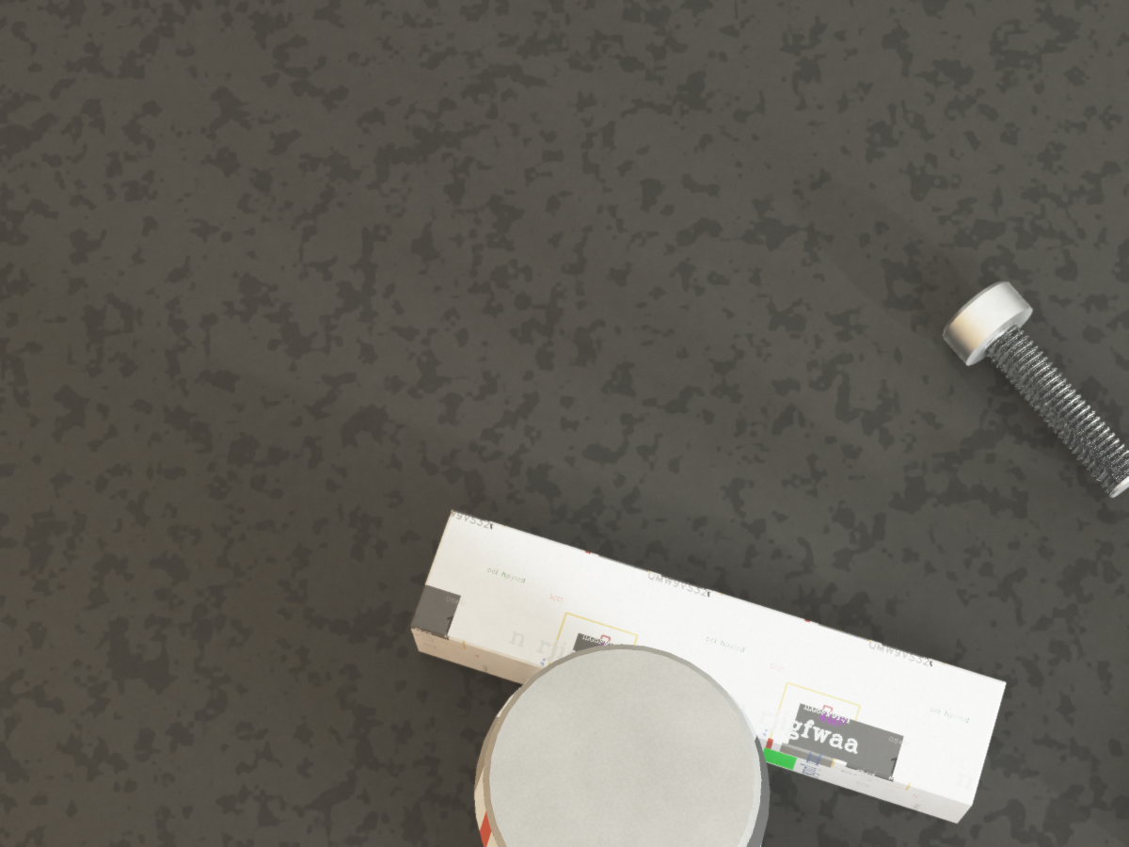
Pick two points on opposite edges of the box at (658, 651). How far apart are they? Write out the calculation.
Real size ≈ 19.4 cm
Edges: (427, 579), (985, 754)
Size in pixels = √((985 − 427)² + (754 − 579)²) = 585 px
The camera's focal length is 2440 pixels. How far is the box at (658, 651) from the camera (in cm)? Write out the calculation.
Depth = focal length × real size ÷ size in pixels = 2440 × 19.4 ÷ 585 = 80.9 cm
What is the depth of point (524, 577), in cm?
82.2
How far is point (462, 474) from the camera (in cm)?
87.3
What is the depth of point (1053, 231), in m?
0.898
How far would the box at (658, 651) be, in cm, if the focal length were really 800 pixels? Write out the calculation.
Depth = focal length × real size ÷ size in pixels = 800 × 19.4 ÷ 585 = 26.5 cm
